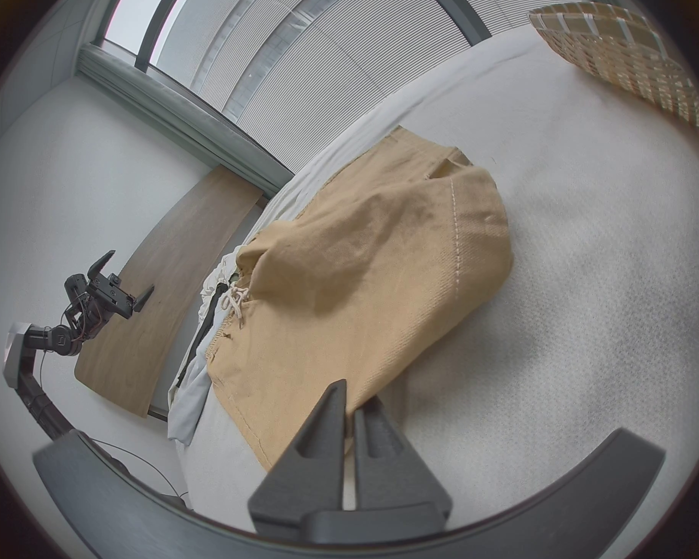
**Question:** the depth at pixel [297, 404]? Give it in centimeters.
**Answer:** 12.7 centimeters

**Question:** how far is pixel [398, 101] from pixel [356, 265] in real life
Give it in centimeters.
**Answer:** 65.6 centimeters

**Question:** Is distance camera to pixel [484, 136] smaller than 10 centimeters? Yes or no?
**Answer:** no

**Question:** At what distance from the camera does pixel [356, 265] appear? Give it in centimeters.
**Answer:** 12.2 centimeters

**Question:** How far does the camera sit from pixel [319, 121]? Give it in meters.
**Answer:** 0.990 meters

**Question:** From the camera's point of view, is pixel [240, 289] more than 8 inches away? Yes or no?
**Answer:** yes

